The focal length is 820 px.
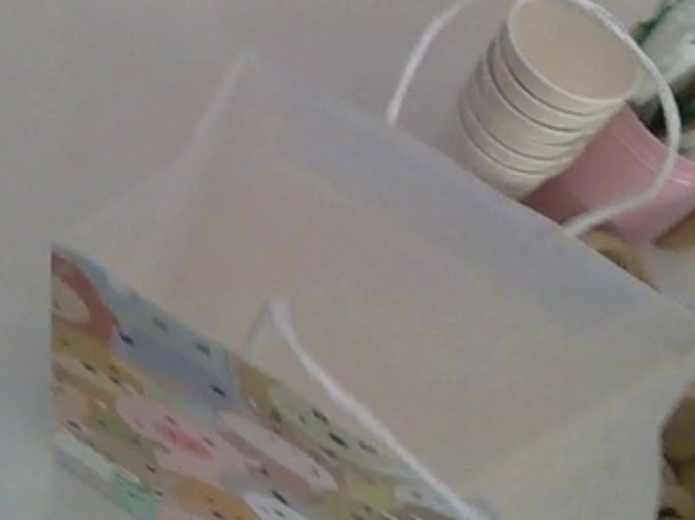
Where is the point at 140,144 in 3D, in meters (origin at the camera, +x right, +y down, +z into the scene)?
(-0.152, -0.085, 0.588)

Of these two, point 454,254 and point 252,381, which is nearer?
point 252,381

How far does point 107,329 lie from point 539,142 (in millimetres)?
317

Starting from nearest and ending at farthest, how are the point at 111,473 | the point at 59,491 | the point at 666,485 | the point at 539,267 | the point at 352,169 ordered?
the point at 539,267 → the point at 352,169 → the point at 111,473 → the point at 59,491 → the point at 666,485

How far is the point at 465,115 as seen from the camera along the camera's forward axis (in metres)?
0.541

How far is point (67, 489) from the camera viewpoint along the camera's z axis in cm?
47.0

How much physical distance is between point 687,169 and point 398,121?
230mm

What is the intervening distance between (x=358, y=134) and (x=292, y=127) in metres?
0.031

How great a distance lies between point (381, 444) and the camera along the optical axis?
0.264 m

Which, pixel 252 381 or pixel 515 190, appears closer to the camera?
pixel 252 381

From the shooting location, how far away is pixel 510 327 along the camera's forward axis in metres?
0.340

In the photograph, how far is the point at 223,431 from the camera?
0.317m

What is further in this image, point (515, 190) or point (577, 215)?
point (577, 215)

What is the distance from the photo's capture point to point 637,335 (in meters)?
0.315

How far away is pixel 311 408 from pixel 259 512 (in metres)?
0.135

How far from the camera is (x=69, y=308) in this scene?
0.292m

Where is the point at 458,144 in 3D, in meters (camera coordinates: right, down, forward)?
(0.075, -0.079, 0.555)

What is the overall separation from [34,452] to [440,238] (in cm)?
28.5

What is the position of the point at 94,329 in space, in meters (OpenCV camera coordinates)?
(-0.092, 0.025, 0.297)

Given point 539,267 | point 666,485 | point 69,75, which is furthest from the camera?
point 69,75

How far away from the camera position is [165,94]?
0.616 metres

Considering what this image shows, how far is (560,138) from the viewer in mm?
505

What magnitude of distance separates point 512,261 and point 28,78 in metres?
0.422
